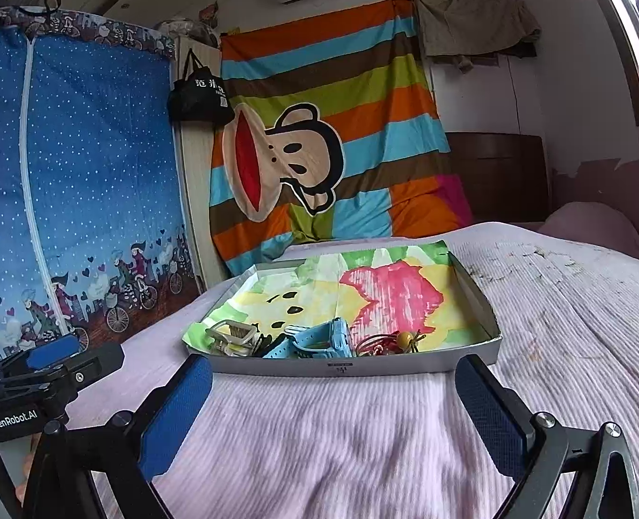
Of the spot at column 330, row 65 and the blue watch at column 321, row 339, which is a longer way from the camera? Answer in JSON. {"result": "spot at column 330, row 65"}
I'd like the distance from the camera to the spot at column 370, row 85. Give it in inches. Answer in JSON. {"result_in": 56.7}
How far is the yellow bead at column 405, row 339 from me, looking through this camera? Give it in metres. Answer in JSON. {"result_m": 0.285}
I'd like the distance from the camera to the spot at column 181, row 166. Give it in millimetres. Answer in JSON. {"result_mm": 1270}
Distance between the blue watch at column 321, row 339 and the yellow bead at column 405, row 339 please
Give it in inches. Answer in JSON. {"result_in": 3.7}
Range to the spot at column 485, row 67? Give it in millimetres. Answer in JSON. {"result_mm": 1255}
